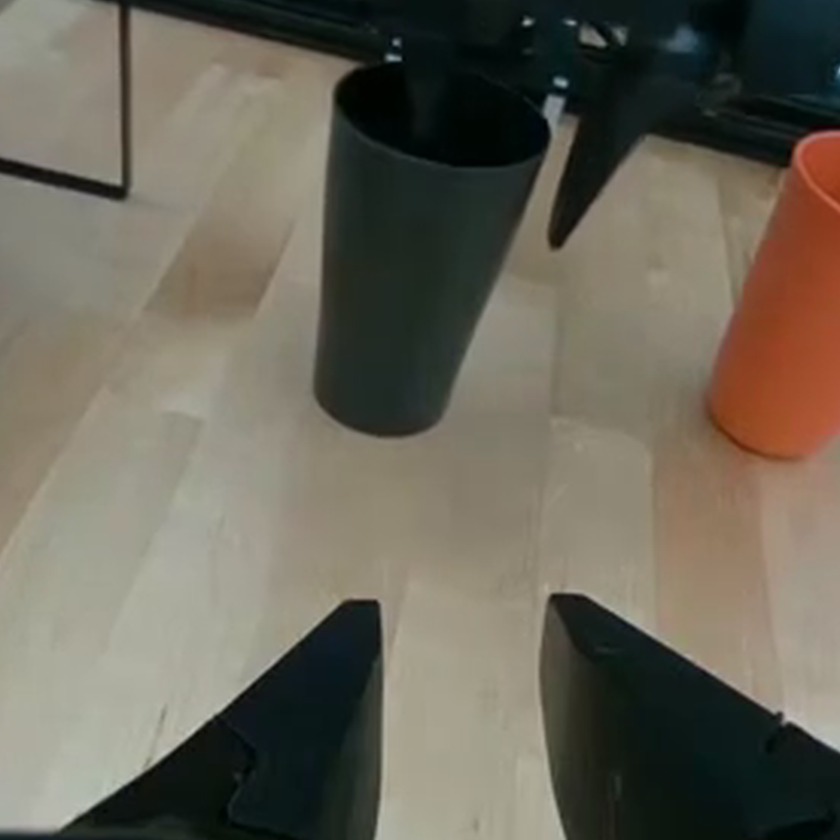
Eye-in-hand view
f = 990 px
**Question:** From this photo, how wide is the black cup located at (424, 193)?
**Answer:** 6.4 cm

**Question:** how long is the thing, the black cup located at (424, 193)
**Answer:** 13.3 cm

